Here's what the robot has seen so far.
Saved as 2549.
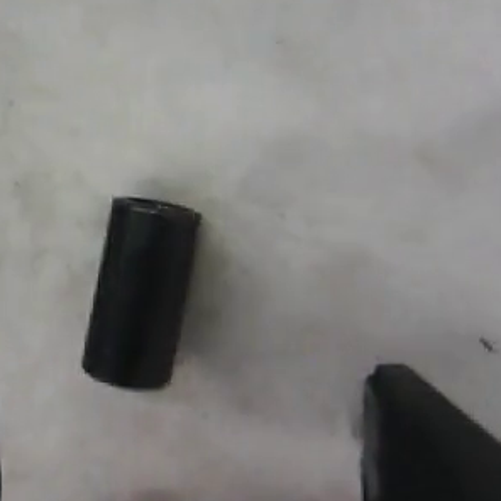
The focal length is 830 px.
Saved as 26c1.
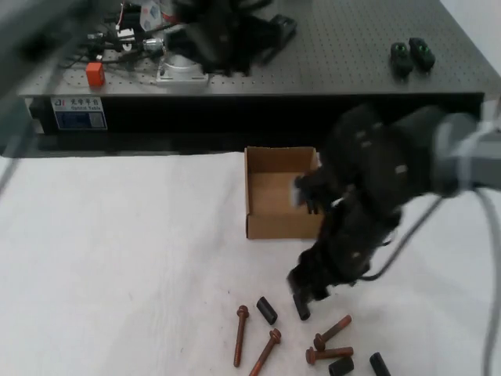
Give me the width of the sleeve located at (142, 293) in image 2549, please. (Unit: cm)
1.7 centimetres
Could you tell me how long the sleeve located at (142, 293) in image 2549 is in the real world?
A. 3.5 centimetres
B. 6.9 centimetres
A. 3.5 centimetres
